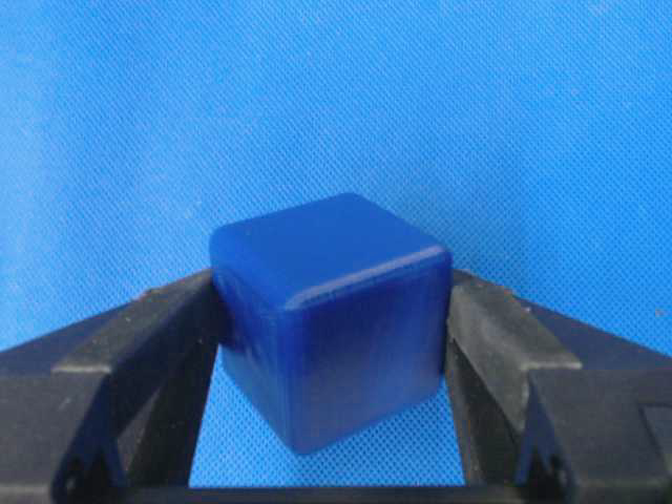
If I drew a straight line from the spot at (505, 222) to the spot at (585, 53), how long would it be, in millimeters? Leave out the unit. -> 57
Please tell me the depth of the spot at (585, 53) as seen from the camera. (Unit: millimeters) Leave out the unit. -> 203
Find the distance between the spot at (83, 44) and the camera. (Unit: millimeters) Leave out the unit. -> 211
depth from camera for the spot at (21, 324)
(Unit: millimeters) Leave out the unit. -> 201
